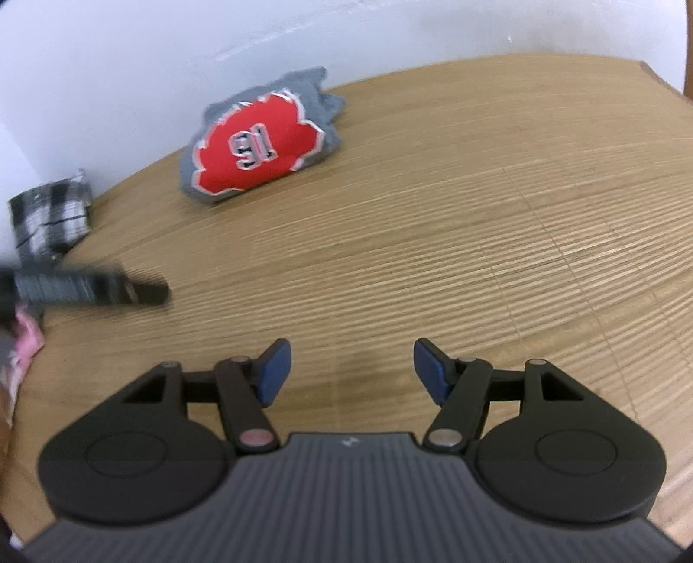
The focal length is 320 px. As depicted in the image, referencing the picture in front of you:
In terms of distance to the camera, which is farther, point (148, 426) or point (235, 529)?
point (148, 426)

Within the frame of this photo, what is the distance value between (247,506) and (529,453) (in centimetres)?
5.4

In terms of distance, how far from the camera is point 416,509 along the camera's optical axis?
0.043 metres

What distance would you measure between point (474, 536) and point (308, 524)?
1.00 inches

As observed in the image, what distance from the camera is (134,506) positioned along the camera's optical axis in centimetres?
3.7

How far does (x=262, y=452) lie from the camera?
59 millimetres

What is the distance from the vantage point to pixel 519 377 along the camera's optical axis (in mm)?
91

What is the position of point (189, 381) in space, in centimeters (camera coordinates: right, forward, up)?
(-5.1, 8.8, -2.5)

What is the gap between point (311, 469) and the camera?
0.173 feet

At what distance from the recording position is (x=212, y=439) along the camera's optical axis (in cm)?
5.8

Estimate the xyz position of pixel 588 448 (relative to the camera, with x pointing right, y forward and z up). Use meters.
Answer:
(0.050, 0.050, -0.031)

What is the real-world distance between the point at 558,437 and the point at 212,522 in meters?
0.069

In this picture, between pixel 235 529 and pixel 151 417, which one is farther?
pixel 151 417

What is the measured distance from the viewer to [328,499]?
46mm

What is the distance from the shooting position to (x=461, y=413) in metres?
0.071

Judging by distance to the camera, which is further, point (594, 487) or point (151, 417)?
point (151, 417)

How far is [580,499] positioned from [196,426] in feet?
0.258

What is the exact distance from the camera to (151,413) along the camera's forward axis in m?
0.063

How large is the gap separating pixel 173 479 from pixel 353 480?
3.3 centimetres

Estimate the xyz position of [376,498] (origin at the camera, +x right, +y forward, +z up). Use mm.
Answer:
(4, 46, -33)
